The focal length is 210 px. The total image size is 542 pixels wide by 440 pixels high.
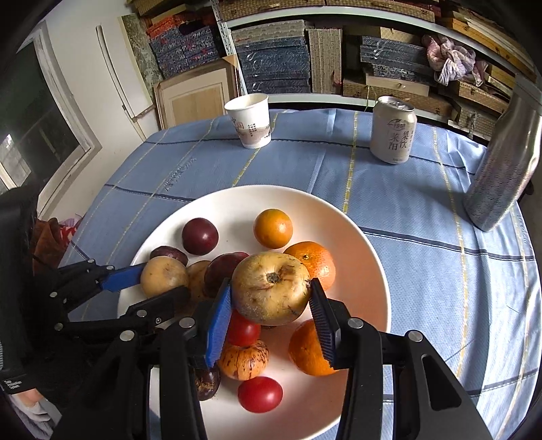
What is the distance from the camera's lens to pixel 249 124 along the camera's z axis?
29.8 cm

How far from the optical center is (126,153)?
1060 millimetres

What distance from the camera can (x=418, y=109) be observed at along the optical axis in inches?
29.74

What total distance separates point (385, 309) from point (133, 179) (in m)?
0.49

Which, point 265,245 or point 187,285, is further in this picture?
point 265,245

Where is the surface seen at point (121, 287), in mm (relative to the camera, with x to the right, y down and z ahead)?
(-130, 49, 141)

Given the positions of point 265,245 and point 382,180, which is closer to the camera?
point 265,245

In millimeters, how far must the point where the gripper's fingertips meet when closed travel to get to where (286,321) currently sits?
26

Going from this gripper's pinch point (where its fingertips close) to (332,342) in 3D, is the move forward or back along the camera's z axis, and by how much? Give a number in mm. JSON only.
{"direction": "back", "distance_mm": 59}

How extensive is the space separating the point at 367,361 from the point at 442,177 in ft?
1.04

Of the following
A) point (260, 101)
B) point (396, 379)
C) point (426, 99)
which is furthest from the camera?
point (426, 99)

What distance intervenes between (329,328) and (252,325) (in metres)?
0.07

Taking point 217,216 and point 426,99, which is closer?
point 217,216

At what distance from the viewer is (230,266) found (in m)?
0.14

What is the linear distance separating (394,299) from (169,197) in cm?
33.6

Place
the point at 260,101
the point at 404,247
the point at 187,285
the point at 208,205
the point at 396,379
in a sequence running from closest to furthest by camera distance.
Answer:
the point at 396,379 < the point at 187,285 < the point at 404,247 < the point at 208,205 < the point at 260,101

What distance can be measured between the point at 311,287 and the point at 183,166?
342 millimetres

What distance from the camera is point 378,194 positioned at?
23.5cm

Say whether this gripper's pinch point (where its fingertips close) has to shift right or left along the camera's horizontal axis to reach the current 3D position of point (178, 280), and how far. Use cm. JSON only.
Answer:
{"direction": "left", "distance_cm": 7.4}

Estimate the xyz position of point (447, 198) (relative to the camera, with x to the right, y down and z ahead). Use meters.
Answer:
(0.241, -0.045, 0.210)

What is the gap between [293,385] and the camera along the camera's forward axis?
132 millimetres

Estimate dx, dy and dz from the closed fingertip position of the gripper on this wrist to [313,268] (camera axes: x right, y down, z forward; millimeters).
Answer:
(29, -9, 21)

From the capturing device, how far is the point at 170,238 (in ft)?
0.73

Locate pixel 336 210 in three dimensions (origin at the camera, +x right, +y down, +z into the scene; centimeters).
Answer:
(6.0, -1.9, 18.8)

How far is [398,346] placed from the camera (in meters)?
0.07

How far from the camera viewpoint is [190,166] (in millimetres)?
349

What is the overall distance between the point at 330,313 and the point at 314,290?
24mm
